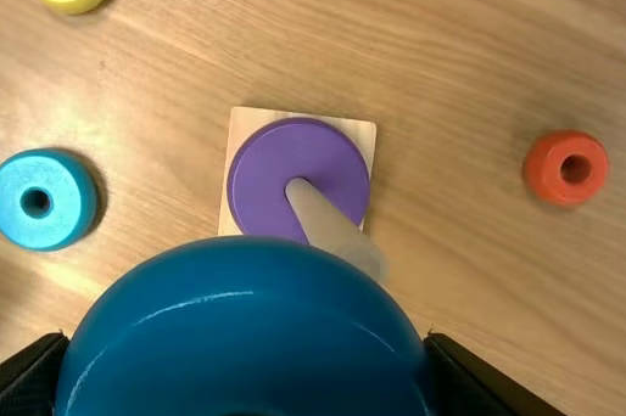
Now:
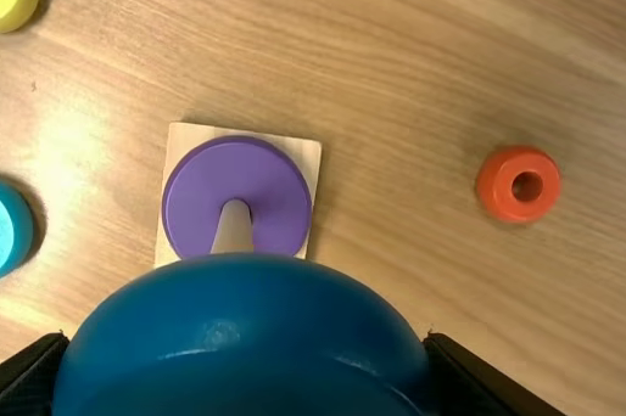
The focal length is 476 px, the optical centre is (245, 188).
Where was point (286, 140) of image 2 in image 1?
[343, 121]
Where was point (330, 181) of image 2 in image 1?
[383, 162]
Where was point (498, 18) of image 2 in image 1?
[549, 8]
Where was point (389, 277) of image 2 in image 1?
[436, 257]
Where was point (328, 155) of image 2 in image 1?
[381, 136]
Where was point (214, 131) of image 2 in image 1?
[276, 114]
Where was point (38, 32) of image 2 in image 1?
[109, 13]
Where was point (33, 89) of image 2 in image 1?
[102, 68]
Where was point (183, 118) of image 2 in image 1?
[245, 100]
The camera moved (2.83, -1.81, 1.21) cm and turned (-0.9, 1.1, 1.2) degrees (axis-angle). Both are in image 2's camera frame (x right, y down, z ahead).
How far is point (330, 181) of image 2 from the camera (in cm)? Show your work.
Match in image 1: (383, 162)
Lens distortion: small
Corrected for the turn = (383, 162) rotated by (0.9, -1.1, -1.2) degrees = (373, 152)
Disparity in x = 373 - 330 = 43 px
Pixels from centre = 373 - 245 = 128 px
Depth = (focal length × move right - pixels from centre × move ahead) / disparity = (476 × 2.83 - 128 × 1.21) / 43 = (1347.08 - 154.88) / 43 = 1192.2 / 43 = 27.7 cm
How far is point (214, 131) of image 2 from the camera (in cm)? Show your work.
Match in image 1: (276, 114)
Lens distortion: small
Corrected for the turn = (276, 114) rotated by (0.9, -1.1, -1.2) degrees = (265, 106)
Disparity in x = 265 - 214 = 51 px
Pixels from centre = 265 - 245 = 20 px
Depth = (focal length × move right - pixels from centre × move ahead) / disparity = (476 × 2.83 - 20 × 1.21) / 51 = (1347.08 - 24.2) / 51 = 1322.88 / 51 = 25.9 cm
